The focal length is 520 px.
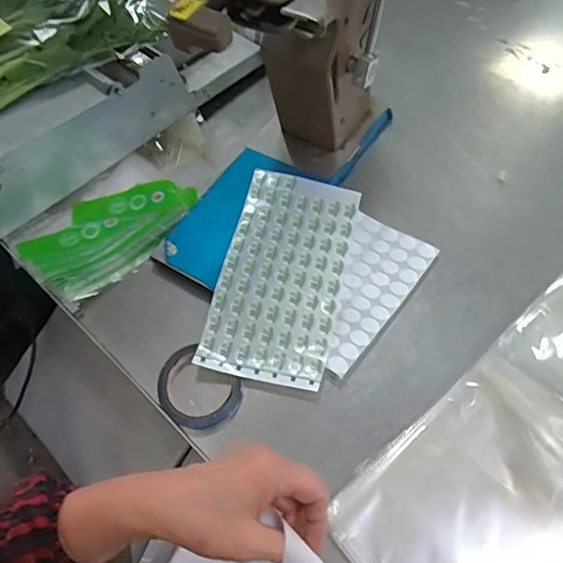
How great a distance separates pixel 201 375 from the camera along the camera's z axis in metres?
0.573

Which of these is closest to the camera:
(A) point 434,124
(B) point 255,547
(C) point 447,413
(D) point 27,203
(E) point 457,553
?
(B) point 255,547

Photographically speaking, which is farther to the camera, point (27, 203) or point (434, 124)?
point (434, 124)

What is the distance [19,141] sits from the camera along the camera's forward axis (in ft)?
1.911

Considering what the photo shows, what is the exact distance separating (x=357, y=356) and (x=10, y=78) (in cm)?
50.6

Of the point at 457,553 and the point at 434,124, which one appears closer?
the point at 457,553

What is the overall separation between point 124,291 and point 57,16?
33.8 cm

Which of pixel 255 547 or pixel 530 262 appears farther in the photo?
pixel 530 262

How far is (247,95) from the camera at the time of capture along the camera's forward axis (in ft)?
2.608

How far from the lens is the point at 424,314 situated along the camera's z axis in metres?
0.592

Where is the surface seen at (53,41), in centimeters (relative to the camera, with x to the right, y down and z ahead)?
(-27.3, -28.7, 62.2)

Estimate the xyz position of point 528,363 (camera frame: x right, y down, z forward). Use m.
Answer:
(0.247, 0.082, 0.520)

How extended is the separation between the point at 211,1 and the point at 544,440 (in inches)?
20.05

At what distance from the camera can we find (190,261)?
63.0cm

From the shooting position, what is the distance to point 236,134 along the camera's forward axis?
74.5cm

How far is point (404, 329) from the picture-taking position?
1.911ft

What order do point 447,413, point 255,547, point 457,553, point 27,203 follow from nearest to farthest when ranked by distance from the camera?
point 255,547, point 457,553, point 447,413, point 27,203

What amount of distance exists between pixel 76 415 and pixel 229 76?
0.859 m

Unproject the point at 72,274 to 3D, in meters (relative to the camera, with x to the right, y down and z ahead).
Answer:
(-0.246, -0.008, 0.611)

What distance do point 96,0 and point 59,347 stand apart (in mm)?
808

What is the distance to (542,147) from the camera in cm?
72.3

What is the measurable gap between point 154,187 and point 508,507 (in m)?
0.534

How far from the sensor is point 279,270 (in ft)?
2.019
